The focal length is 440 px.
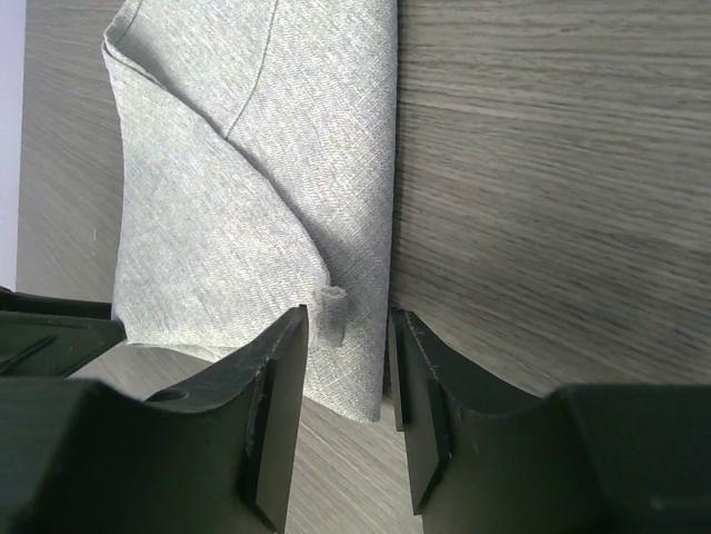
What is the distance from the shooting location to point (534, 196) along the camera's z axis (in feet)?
0.45

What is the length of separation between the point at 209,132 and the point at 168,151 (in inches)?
1.73

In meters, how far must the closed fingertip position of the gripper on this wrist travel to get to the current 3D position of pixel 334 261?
0.03

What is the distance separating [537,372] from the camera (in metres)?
0.14

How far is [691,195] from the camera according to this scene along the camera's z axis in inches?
4.44

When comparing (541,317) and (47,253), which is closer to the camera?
(541,317)

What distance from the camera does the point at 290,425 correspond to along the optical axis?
0.376 ft

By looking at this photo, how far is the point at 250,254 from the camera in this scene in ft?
0.67

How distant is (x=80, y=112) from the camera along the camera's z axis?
0.38 metres

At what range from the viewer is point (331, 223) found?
6.73 inches

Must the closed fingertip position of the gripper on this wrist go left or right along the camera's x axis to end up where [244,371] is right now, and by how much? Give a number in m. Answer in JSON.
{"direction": "left", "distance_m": 0.020}

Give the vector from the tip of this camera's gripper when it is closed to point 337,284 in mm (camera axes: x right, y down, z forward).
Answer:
(-5, -11, 20)

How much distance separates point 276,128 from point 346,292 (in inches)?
3.70

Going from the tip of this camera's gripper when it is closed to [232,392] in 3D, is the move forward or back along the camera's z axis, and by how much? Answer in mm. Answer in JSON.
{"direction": "back", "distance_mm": 74}

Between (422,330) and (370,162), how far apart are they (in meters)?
0.07

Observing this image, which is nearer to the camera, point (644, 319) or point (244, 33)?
point (644, 319)

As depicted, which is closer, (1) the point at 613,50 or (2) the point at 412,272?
(1) the point at 613,50

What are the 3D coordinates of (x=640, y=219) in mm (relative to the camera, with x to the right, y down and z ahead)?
(79, -13, 120)

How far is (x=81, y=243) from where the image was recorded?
396 millimetres

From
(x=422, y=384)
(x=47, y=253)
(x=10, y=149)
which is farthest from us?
(x=10, y=149)

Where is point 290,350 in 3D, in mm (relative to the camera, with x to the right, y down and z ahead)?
(-17, 22, 111)

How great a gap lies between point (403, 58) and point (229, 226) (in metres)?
0.11

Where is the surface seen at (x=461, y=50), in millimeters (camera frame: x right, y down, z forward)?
(37, -76, 152)

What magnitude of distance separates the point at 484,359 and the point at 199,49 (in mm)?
233

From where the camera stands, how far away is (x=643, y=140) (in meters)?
0.12

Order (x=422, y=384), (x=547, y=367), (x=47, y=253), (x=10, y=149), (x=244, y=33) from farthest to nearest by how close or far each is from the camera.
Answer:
(x=10, y=149) > (x=47, y=253) > (x=244, y=33) > (x=547, y=367) > (x=422, y=384)

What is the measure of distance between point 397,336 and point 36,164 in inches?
20.26
